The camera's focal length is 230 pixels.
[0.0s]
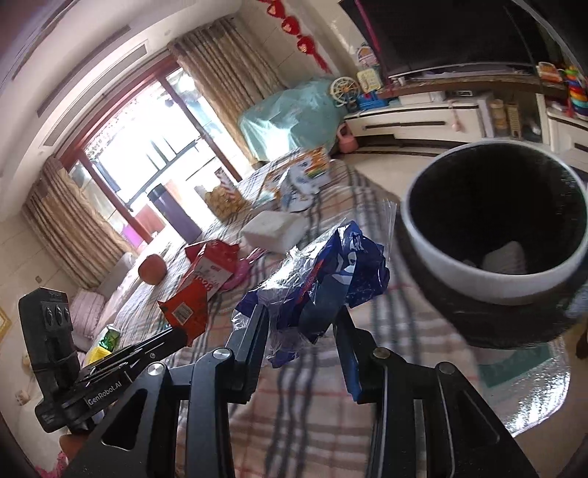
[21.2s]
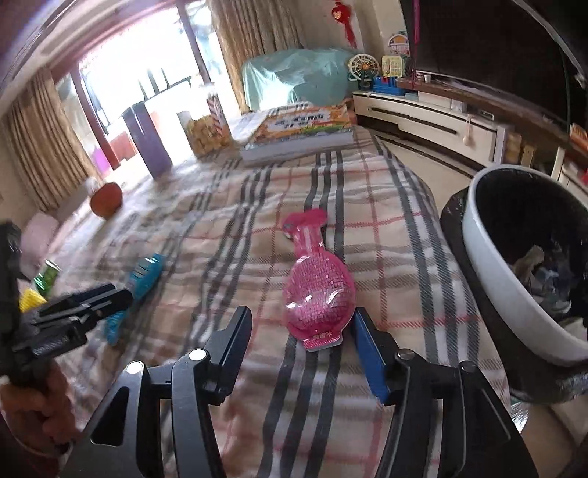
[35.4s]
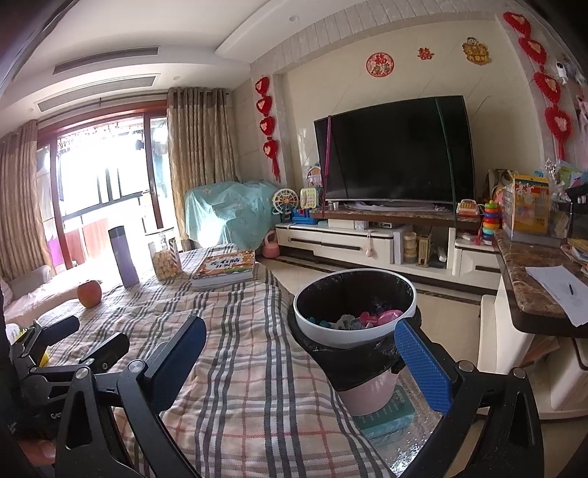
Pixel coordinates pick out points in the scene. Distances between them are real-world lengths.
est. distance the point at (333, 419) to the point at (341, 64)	2277 mm
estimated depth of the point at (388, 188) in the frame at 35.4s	1464 mm
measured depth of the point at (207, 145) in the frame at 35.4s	2513 mm
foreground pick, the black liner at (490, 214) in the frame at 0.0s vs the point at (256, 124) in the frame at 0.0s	the black liner at (490, 214) in the frame at 0.0s
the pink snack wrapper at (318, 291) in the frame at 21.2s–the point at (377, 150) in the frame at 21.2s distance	219 mm
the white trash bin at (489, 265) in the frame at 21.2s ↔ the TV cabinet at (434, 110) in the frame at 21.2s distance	1363 mm
